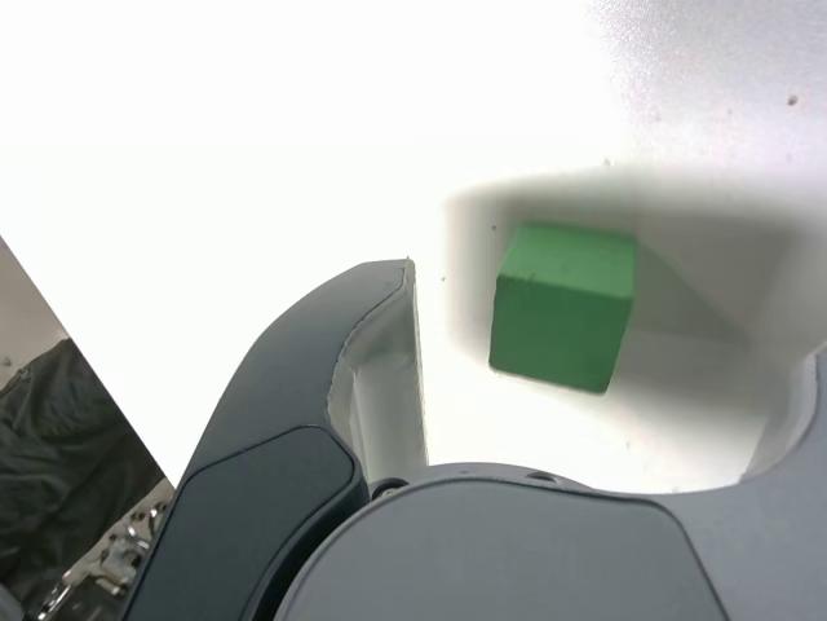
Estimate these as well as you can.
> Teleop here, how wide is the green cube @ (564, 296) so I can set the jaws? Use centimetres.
3.9cm
